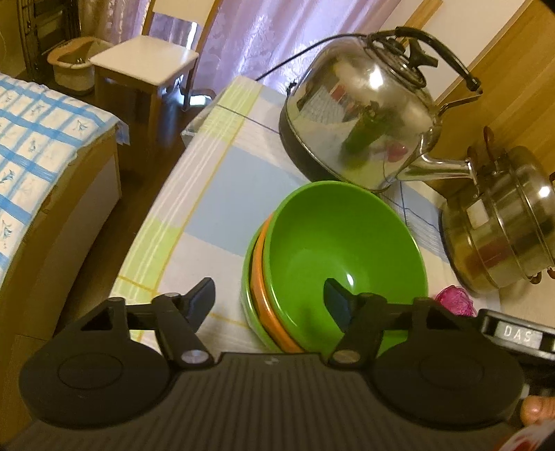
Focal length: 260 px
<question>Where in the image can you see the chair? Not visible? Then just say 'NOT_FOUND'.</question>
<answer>(146, 66)</answer>
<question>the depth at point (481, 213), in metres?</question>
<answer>about 0.370 metres</answer>
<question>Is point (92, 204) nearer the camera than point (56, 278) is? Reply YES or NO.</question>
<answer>NO</answer>
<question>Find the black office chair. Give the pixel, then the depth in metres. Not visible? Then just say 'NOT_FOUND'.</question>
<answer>NOT_FOUND</answer>
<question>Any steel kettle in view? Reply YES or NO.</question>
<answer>YES</answer>
